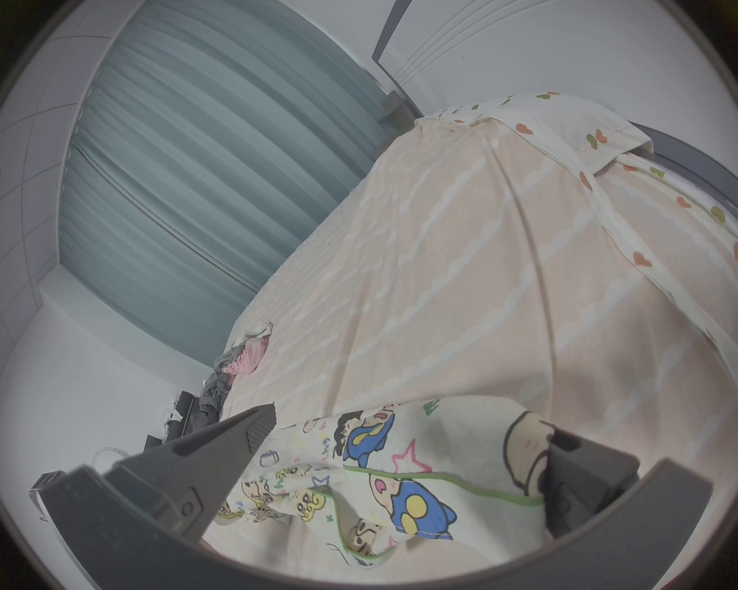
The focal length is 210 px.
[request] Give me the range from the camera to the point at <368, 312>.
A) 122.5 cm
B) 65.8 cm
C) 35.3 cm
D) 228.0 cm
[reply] C) 35.3 cm
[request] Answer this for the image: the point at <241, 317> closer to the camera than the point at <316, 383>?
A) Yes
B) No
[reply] B) No
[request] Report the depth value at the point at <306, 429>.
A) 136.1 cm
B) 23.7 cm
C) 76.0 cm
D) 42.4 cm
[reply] B) 23.7 cm
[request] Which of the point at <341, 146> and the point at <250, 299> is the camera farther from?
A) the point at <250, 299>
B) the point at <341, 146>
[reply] A) the point at <250, 299>
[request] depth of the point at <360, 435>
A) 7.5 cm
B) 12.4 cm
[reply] B) 12.4 cm
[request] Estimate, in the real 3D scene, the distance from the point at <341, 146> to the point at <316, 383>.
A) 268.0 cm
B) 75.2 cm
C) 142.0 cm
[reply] C) 142.0 cm
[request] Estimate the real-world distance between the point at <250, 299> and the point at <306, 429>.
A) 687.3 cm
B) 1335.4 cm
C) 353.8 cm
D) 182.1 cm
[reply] D) 182.1 cm
